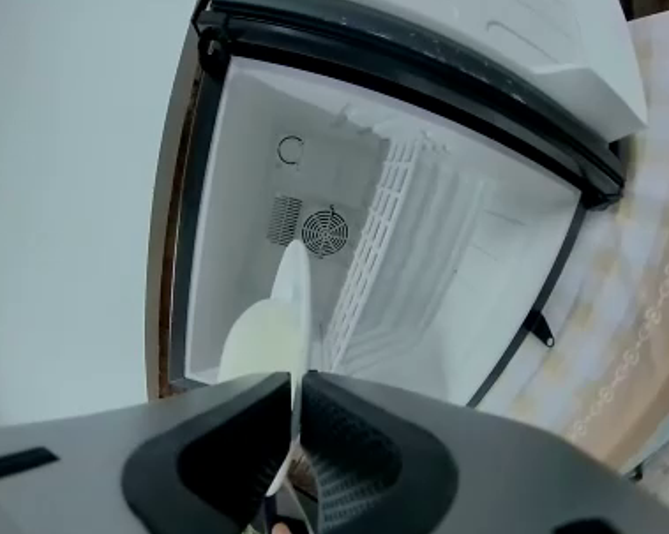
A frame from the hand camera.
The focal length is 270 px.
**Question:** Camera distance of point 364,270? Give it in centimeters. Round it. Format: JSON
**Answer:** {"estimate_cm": 37}

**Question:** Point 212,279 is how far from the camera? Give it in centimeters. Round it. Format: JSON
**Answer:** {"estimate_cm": 31}

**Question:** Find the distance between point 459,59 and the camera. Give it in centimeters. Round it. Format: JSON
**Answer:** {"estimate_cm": 16}

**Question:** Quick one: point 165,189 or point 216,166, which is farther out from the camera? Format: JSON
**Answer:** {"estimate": "point 165,189"}

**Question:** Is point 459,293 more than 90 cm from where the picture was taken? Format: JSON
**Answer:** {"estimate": false}

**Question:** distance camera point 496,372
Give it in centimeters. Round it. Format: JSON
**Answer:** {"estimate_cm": 38}

